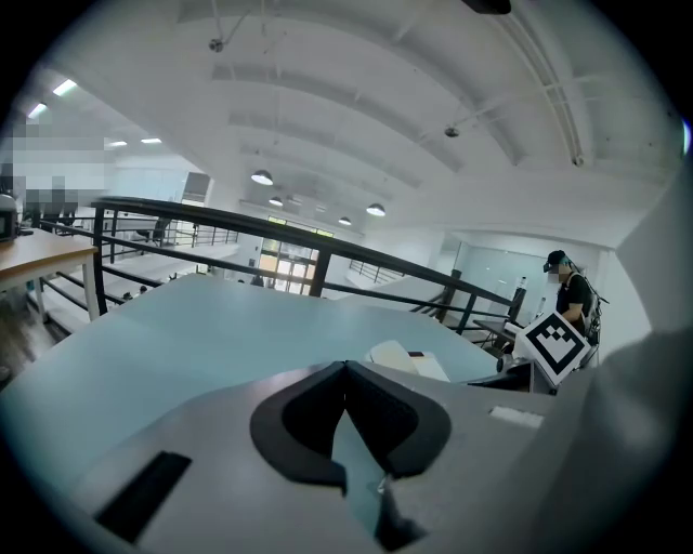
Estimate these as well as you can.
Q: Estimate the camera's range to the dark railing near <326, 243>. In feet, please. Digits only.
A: 2.5
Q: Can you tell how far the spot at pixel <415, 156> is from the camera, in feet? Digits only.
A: 11.4
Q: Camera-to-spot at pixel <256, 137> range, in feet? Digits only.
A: 11.7
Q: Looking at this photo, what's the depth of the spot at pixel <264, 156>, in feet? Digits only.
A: 14.5
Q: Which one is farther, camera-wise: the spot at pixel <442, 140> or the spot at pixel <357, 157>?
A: spot at pixel <357, 157>
